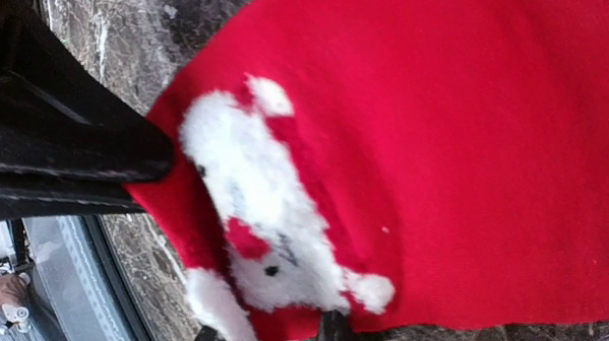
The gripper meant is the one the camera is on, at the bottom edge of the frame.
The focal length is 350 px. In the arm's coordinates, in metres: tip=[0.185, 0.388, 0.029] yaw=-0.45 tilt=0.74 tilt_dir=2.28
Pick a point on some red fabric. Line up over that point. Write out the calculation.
Red fabric: at (447, 86)
Spot straight below the gripper: (278, 332)
Gap right in the image ≈ 0.029 m
Gap up in the image ≈ 0.057 m
Image right, in the arm's axes = (cos(yaw), sin(yaw)) = (cos(-0.45), sin(-0.45)) = (0.900, -0.435)
Image up, in the arm's axes = (-sin(yaw), cos(yaw)) = (0.435, 0.900)
Move = gap right × image right + gap up × image up = 0.029 × (0.900, -0.435) + 0.057 × (0.435, 0.900) = (0.051, 0.039) m
New position = tip + move = (0.185, 0.388) + (0.051, 0.039) = (0.236, 0.427) m
Distance to move = √(0.051² + 0.039²) = 0.064 m
Lined up to begin with (within 0.02 m)? 0.064 ≥ 0.02, so no
